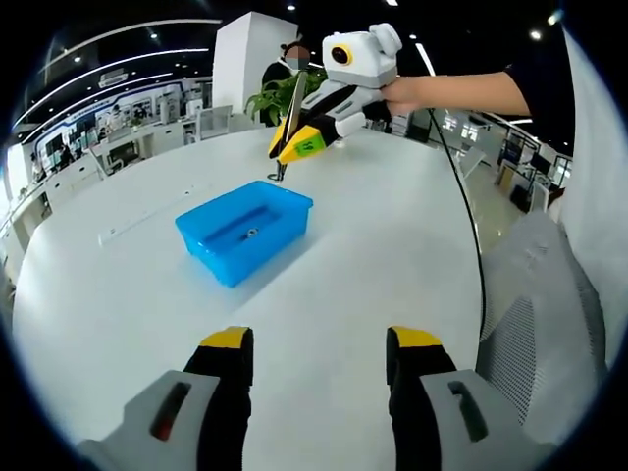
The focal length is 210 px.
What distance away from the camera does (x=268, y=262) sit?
0.860 feet

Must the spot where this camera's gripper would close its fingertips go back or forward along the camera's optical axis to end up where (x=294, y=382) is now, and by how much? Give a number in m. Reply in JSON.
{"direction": "forward", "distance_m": 0.031}

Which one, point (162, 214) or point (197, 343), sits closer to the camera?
point (197, 343)

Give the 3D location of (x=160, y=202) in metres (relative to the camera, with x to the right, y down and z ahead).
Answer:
(-0.348, -0.075, 0.356)

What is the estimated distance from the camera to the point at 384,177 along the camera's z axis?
0.58 m

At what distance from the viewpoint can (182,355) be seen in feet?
0.47

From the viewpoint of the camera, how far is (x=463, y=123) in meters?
4.08

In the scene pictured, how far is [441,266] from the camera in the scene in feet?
0.94

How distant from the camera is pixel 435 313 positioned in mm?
215

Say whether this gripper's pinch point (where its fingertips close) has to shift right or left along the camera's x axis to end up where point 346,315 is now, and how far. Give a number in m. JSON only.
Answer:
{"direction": "right", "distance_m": 0.027}

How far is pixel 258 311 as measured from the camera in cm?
20.2

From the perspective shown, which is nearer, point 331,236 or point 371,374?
point 371,374

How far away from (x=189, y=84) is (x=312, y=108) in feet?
20.32

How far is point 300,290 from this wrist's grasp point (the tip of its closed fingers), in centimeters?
11.8

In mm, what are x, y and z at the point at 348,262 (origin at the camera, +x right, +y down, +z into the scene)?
(41, 35, 277)

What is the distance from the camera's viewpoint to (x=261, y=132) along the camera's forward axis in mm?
1021

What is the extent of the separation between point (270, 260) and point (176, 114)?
11.186 ft

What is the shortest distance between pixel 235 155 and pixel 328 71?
547mm

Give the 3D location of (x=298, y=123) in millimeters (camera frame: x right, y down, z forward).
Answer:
(-21, -123, 201)

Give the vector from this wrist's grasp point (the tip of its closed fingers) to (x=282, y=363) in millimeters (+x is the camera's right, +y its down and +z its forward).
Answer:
(-36, 56, 44)

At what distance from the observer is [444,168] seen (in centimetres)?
87.4

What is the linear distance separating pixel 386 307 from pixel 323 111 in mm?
239

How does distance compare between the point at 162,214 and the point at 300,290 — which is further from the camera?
the point at 162,214

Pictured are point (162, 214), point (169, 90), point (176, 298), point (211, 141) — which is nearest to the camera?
point (176, 298)

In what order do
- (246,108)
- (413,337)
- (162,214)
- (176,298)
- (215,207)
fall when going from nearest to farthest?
(413,337) → (176,298) → (215,207) → (162,214) → (246,108)

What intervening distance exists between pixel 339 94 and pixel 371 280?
23.5 cm

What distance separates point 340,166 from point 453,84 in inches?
17.88
